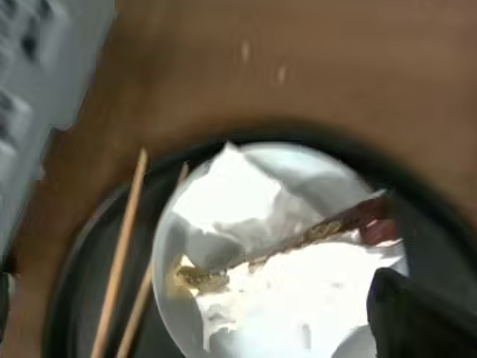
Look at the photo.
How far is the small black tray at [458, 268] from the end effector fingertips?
26.8 centimetres.
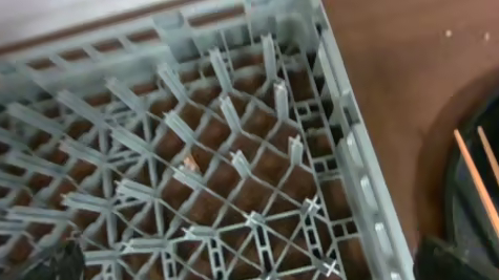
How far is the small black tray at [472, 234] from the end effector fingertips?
33.4 centimetres.
